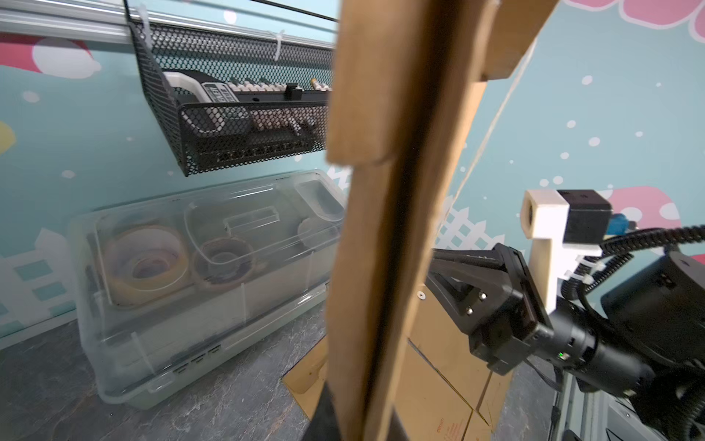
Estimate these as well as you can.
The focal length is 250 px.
(1) Say the depth of pixel x=640, y=406. [inches]
Solution: 8.4 inches
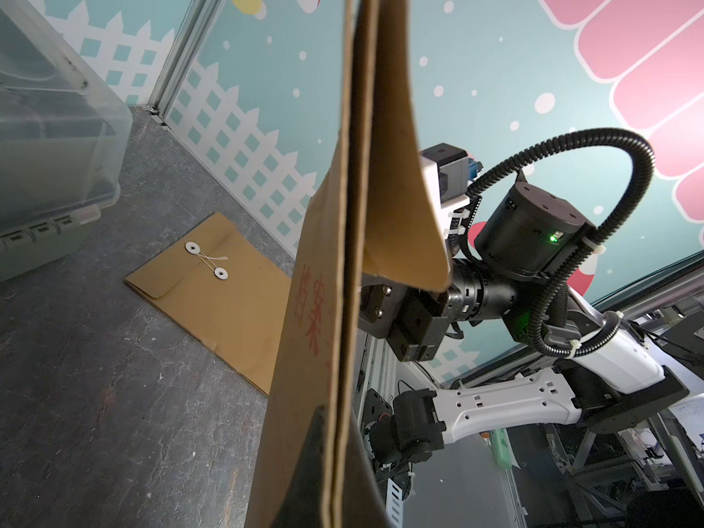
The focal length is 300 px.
(2) Say the depth of pixel x=653, y=288. [inches]
Solution: 22.6 inches
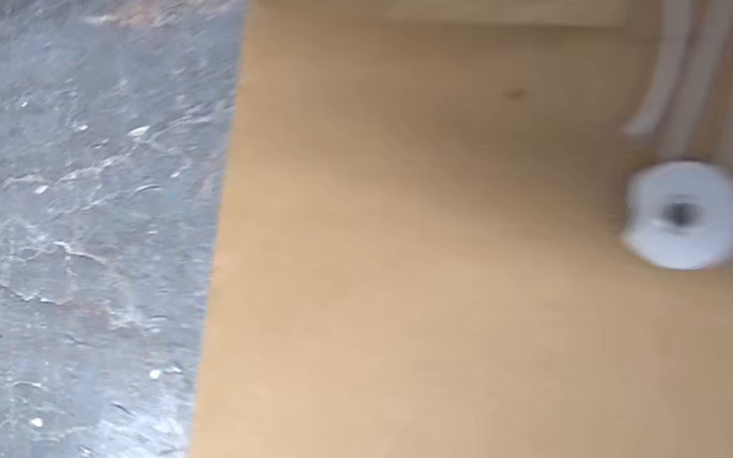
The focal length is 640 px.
(3) Say the depth of pixel x=428, y=222. [inches]
Solution: 7.8 inches
